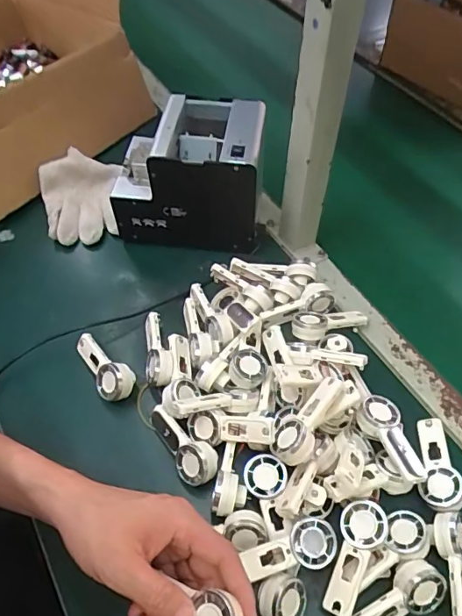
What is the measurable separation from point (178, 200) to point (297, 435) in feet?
1.03

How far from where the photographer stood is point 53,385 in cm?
57.9

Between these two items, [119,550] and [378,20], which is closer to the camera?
[119,550]

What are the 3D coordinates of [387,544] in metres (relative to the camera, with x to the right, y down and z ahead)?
(0.138, 0.208, 0.426)

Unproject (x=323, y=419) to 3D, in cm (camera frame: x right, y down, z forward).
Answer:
(9.0, 10.9, 47.5)

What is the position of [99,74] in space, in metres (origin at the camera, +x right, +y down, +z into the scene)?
(-0.203, -0.361, 0.766)

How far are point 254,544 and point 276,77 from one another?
0.86 meters

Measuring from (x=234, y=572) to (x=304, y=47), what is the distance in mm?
481

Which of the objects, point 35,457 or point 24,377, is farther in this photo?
point 24,377

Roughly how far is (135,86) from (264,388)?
546 millimetres

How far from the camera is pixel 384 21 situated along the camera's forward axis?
3.717 ft

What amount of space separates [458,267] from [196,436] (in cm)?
45.2

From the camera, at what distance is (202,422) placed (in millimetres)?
493

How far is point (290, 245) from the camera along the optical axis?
0.67m

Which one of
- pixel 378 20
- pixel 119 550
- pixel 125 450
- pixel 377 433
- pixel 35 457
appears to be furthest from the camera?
pixel 378 20

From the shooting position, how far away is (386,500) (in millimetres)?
464

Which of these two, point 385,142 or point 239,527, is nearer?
point 239,527

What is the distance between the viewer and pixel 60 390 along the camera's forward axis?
57.9 centimetres

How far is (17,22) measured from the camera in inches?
35.71

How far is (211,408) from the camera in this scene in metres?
0.49

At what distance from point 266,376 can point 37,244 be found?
0.39 m

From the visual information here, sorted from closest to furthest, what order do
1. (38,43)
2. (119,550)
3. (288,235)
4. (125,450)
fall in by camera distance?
1. (119,550)
2. (125,450)
3. (288,235)
4. (38,43)

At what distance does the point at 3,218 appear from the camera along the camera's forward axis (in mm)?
689
